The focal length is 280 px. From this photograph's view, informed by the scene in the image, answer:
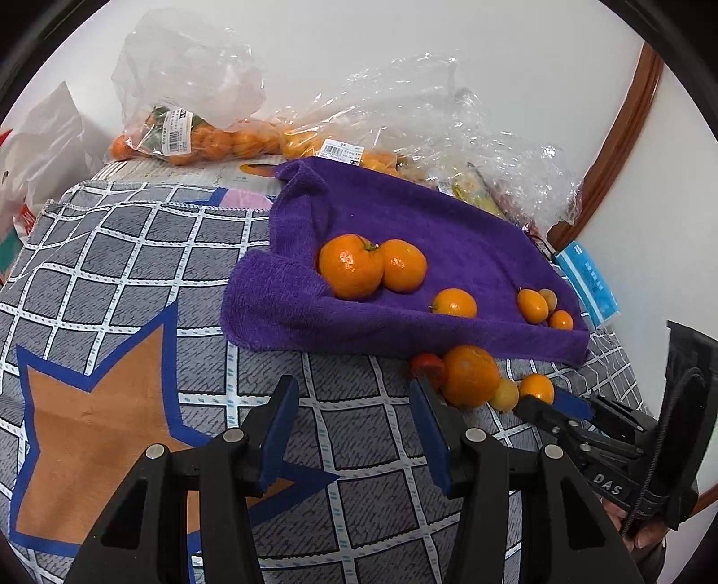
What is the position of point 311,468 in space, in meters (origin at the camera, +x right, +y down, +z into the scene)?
(-0.019, 0.071, 0.110)

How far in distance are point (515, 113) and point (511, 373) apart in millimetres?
494

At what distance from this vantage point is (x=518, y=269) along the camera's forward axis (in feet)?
1.06

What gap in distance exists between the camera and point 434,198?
309 mm

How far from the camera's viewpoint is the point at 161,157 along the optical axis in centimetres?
22.2

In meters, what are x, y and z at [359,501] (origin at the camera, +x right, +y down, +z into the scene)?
(0.002, 0.087, 0.106)

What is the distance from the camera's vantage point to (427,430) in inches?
3.40

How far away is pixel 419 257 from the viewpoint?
0.20 meters

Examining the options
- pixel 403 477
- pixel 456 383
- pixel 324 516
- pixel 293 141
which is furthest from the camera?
pixel 293 141

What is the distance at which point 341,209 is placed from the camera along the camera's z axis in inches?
10.24

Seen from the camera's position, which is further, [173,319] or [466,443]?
[173,319]

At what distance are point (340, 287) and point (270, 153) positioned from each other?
27.8cm

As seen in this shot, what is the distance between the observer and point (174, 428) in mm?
98

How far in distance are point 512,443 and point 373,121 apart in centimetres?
39.7

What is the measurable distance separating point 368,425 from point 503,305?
0.651 ft

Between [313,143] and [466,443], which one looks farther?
[313,143]

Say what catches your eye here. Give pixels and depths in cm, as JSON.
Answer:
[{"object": "checked cloth", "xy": [135, 252], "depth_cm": 14.8}, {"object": "purple towel", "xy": [404, 211], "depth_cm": 30.4}]

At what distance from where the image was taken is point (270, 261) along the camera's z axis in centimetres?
13.0
